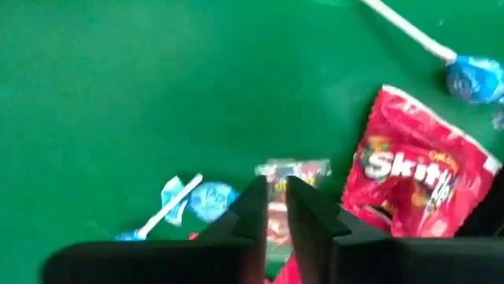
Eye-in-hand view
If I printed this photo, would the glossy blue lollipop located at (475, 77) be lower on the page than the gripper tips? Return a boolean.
False.
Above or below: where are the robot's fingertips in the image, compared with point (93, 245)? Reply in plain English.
In the image, the robot's fingertips are above point (93, 245).
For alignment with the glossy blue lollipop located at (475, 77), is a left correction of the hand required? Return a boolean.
false
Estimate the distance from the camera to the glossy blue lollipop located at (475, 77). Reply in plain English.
Around 11.1cm.
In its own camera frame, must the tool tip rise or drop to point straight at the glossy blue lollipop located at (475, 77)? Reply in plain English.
Up.
